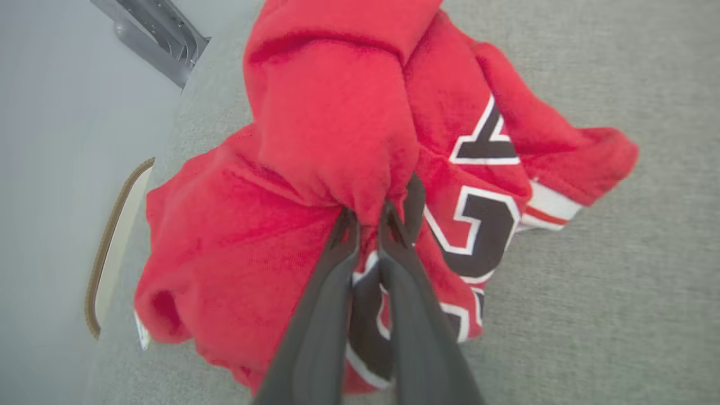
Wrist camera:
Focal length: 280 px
Nearer to camera: the spot at x=624, y=305, or the spot at x=121, y=349?
spot at x=624, y=305
How far does the spot at x=662, y=119 lie from the point of view of this shot? Give it in inches. Round it. Digits only.
5
Distance from camera to the spot at x=601, y=102: does it exceed 11 in? (Y/N)
N.
The spot at x=662, y=119 from the spot at x=622, y=19, distance? Give it in inches. Round it. Digits only.
3
The spot at x=622, y=19 — depth? Give it in inches. Round it. Digits only.
6
Quick sanity check: the spot at x=575, y=234 more than 2 in out from the camera? (Y/N)
Y.
How far does the camera sit from the spot at x=586, y=315? Give it in inches. Round it. Digits only.
4
